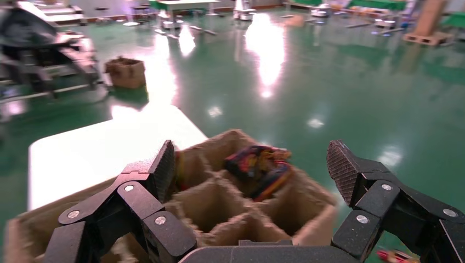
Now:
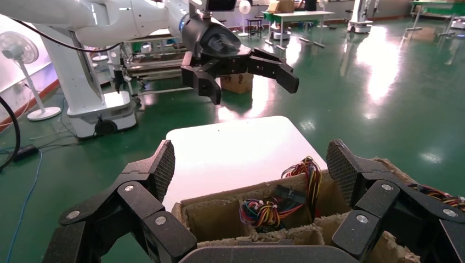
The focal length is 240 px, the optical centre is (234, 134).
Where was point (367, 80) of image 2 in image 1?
[257, 63]
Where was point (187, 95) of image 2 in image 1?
[71, 96]
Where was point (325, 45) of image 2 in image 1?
[217, 33]
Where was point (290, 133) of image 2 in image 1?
[179, 121]
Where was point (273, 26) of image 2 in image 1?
[162, 14]
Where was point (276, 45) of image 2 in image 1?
[168, 35]
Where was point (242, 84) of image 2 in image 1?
[134, 78]
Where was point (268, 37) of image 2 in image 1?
[158, 26]
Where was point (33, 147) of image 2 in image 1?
out of view
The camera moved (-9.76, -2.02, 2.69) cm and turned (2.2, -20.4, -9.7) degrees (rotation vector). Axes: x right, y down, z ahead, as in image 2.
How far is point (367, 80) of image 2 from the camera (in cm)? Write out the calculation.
Same point in image 1: (257, 63)
Lens distortion: small
Corrected for the turn = (257, 63) rotated by (-2.2, 20.4, 9.7) degrees = (362, 79)
Shift in x = 362 - 367 = -5 px, too small to triangulate
Depth by eye ~ 328.9 cm
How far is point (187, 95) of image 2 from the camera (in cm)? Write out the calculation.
Same point in image 1: (71, 96)
Lens distortion: small
Corrected for the turn = (71, 96) rotated by (-2.2, 20.4, 9.7) degrees = (182, 94)
Shift in x = 182 - 187 = -5 px, too small to triangulate
Depth by eye ~ 311.9 cm
